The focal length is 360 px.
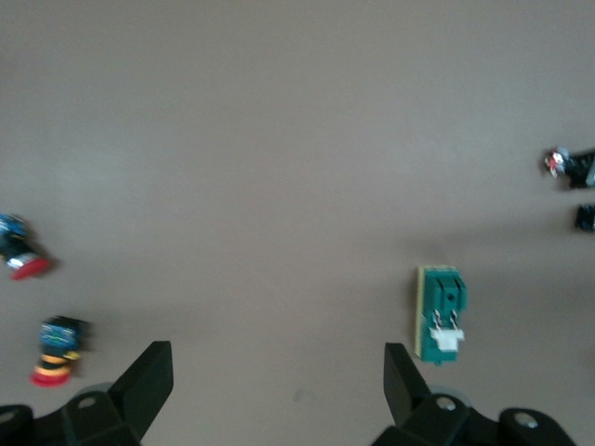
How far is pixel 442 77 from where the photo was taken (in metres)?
0.47

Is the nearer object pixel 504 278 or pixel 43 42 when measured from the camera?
pixel 43 42

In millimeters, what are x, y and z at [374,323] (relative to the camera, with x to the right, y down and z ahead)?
(99, 129, 481)

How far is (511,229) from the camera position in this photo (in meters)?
0.49

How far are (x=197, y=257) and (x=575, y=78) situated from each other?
555 millimetres

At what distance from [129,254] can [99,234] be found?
4.3 centimetres

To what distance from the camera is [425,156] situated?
471mm

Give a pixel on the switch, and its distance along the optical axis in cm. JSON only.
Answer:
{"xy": [440, 313], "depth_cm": 44.4}

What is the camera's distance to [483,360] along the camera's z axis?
0.50 metres

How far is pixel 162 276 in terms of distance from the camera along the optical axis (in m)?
0.45

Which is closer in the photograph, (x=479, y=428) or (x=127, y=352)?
(x=479, y=428)

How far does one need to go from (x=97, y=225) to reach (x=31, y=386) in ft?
0.73

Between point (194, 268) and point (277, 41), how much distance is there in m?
0.30

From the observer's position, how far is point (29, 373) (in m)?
0.45

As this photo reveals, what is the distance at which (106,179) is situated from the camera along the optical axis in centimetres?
43.9

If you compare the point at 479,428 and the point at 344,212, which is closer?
the point at 479,428

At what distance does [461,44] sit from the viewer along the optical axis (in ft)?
1.52

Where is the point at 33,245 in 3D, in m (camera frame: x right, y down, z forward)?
(-0.326, 0.023, 0.437)
